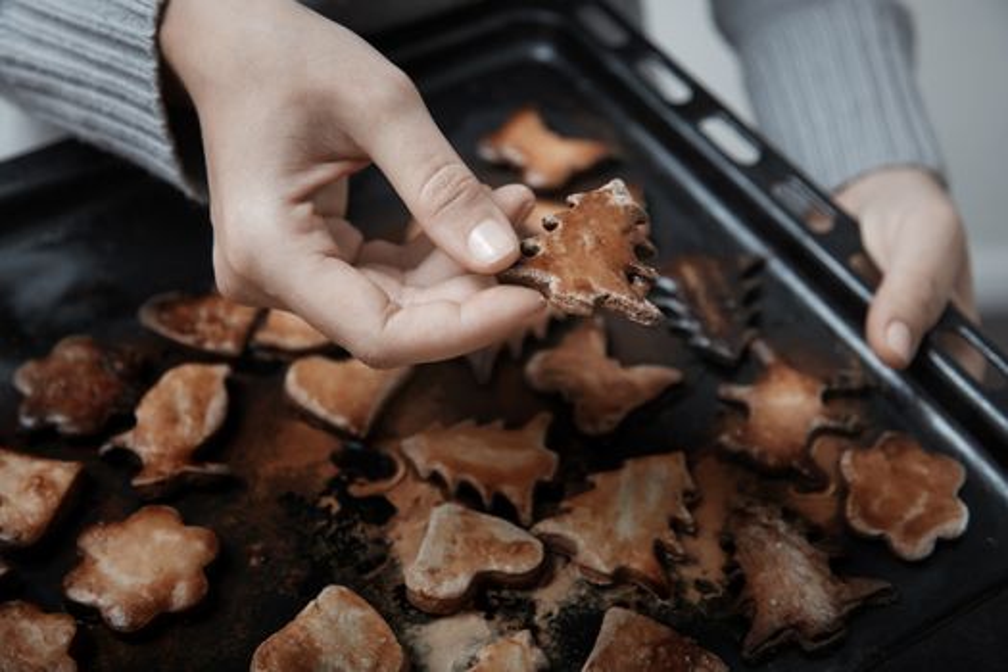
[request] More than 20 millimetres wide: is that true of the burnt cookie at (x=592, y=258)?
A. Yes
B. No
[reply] A
